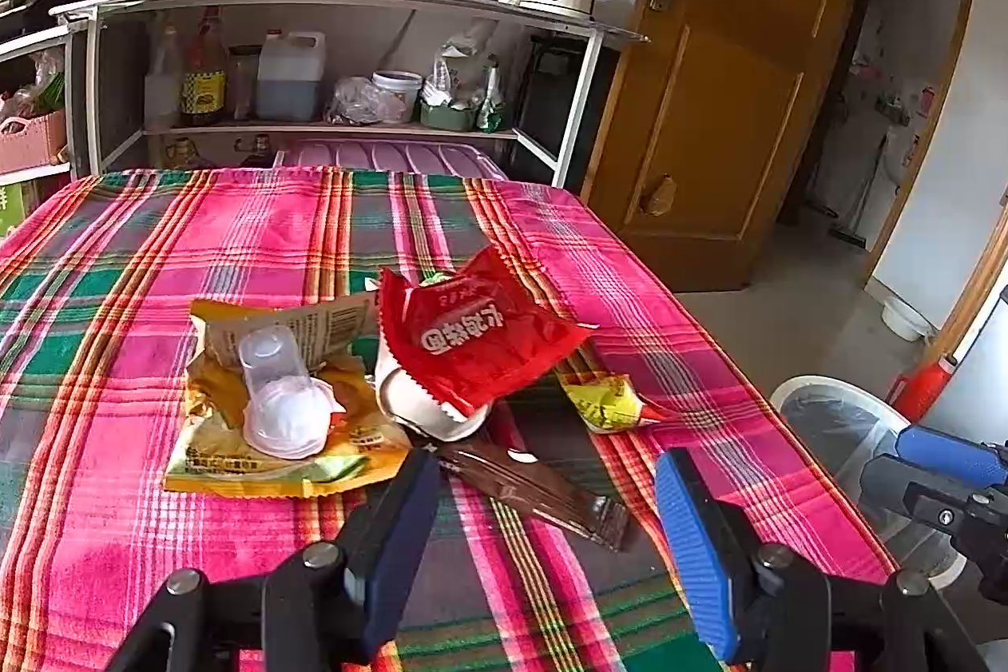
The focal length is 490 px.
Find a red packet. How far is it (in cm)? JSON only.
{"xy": [472, 333], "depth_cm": 21.7}
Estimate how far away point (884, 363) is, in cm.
162.1
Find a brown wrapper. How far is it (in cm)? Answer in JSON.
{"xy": [536, 489], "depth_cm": 19.6}
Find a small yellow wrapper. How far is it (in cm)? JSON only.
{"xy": [604, 405], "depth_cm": 22.0}
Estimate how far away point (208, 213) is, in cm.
33.1
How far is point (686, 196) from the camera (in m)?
1.328
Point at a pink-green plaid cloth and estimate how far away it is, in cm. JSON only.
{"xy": [152, 277], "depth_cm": 24.9}
